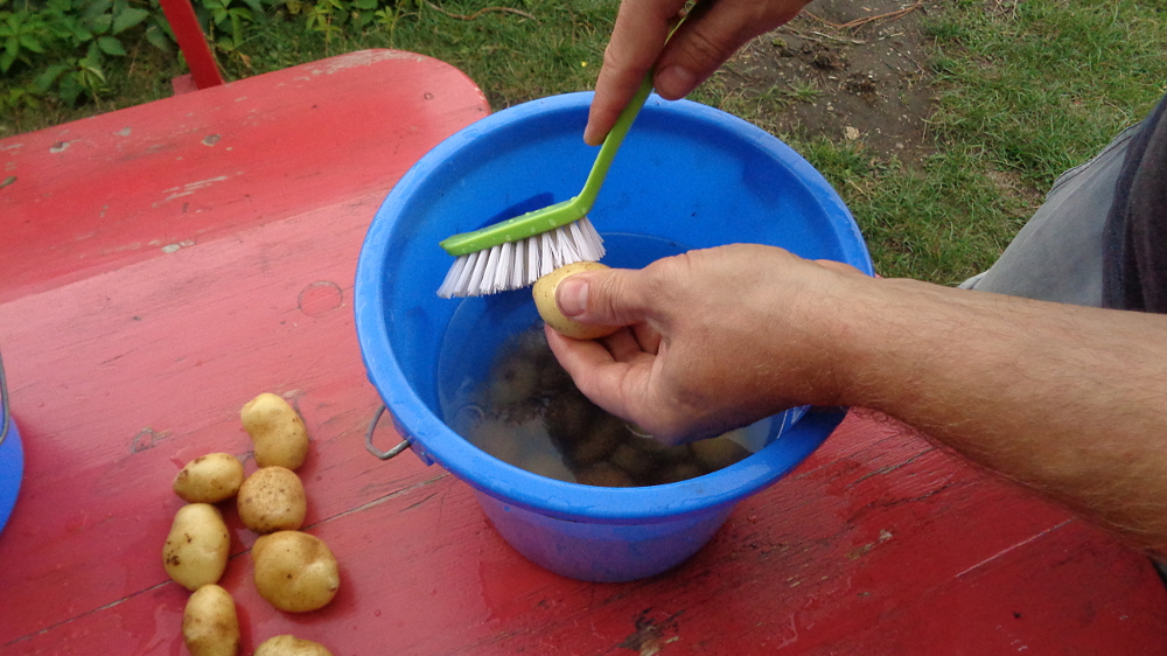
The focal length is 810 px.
Taking depth into account, the scrub brush at [536, 230] and the potato at [196, 546] are 28.8 cm apart.
Measured across, the potato at [196, 546] comes to 3.9 cm.
